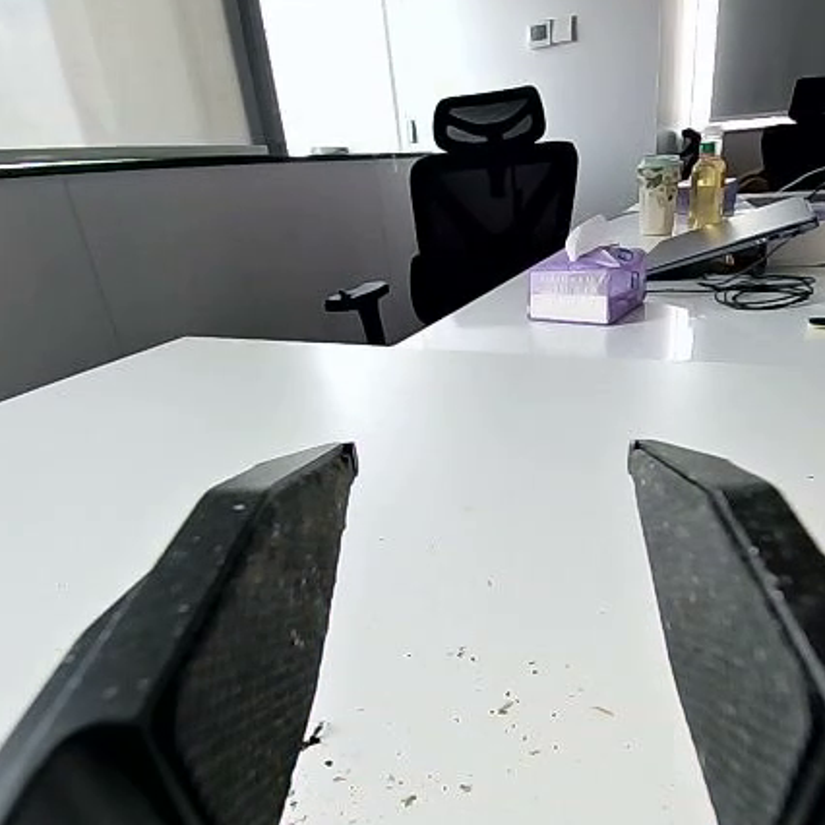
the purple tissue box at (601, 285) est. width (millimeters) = 70
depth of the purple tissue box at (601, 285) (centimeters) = 60.2
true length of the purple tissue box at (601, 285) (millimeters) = 127
